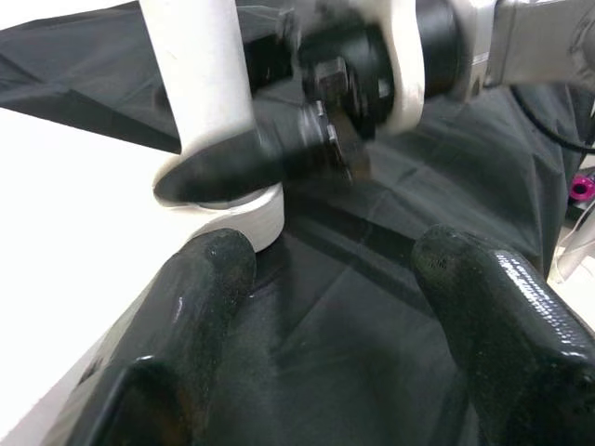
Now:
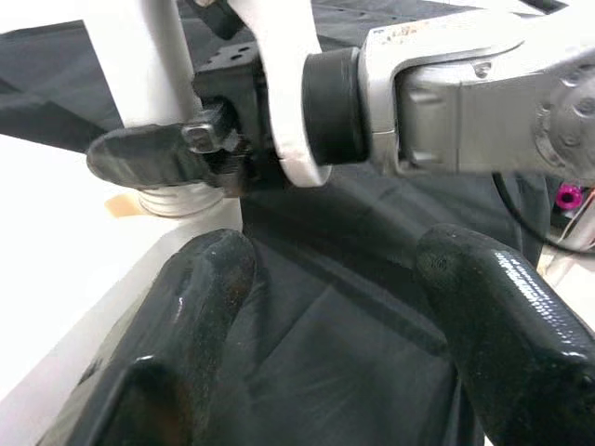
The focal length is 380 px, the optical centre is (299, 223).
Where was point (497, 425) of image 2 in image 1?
on the gripper
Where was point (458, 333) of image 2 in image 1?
on the gripper
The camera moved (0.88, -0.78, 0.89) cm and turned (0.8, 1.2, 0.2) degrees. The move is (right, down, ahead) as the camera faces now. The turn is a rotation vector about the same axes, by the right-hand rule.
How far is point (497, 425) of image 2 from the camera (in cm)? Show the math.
Same point in image 1: it moves with the camera, so can't triangulate
Estimated depth ~ 6.4 cm
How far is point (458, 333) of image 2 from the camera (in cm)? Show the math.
Same point in image 1: it moves with the camera, so can't triangulate
Estimated depth ~ 7.6 cm
